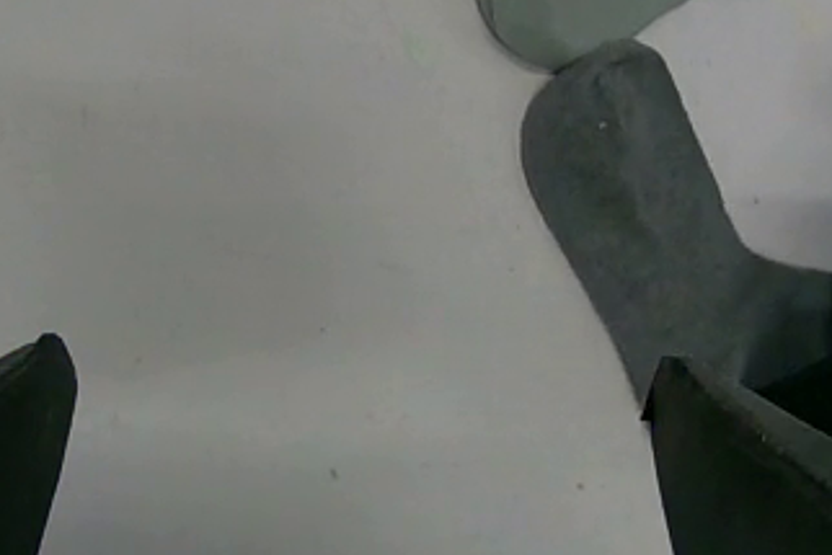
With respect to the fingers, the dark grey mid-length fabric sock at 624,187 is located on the right.
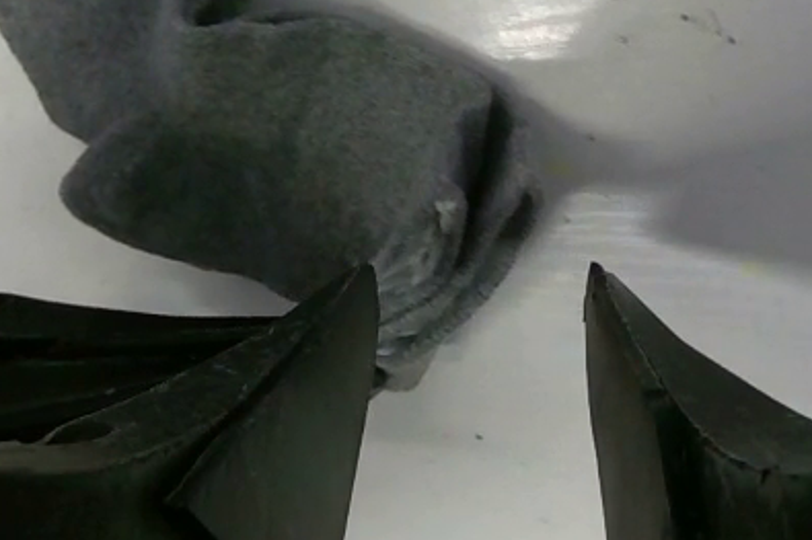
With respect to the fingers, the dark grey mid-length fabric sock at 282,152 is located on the left.
